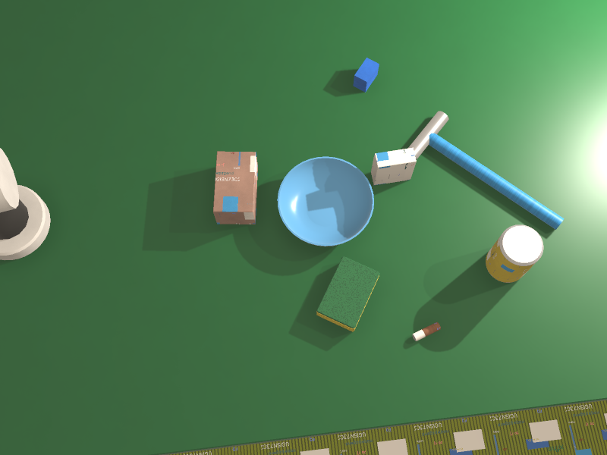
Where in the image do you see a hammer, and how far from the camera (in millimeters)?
(479, 170), 1355 millimeters

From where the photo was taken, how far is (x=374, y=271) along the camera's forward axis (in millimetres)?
1281

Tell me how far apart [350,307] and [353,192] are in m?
0.23

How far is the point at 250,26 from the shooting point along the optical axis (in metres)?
1.50

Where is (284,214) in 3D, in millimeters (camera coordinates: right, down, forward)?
(-34, -24, 1323)

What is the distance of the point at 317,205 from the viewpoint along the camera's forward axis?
4.441 ft

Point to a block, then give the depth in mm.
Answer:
(366, 74), 1412 mm

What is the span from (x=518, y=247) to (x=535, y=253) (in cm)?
2.9

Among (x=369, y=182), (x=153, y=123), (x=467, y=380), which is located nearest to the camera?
(x=467, y=380)

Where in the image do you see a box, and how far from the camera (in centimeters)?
(393,166), 130.3 centimeters

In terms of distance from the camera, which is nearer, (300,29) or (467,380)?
(467,380)

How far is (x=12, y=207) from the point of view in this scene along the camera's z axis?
1173 mm

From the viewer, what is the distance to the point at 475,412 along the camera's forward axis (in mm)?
1225

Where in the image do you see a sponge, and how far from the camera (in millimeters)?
(347, 293), 1267 millimeters

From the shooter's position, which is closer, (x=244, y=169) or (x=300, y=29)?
(x=244, y=169)

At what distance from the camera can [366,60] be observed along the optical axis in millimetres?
1424

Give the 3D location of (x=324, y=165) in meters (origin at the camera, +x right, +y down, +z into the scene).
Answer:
(0.039, -0.117, 1.357)

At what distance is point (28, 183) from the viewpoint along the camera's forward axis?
137.6cm

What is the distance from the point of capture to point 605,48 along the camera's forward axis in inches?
58.14

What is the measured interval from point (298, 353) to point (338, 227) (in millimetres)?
244

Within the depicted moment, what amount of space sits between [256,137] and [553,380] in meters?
0.70
